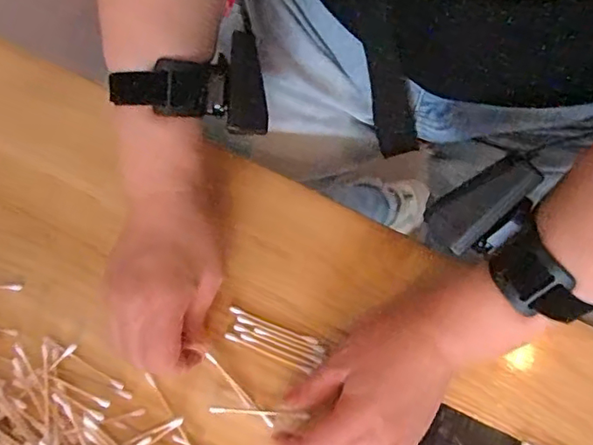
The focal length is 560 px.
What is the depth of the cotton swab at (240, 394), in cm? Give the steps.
Opposite edges: (205, 357), (274, 421)
True span: about 6.8 cm
Apparent span = sqrt((274 - 205)^2 + (421 - 357)^2) = 94 px
Distance = focal length * true span / apparent span = 560 * 6.8 / 94 = 40.5 cm
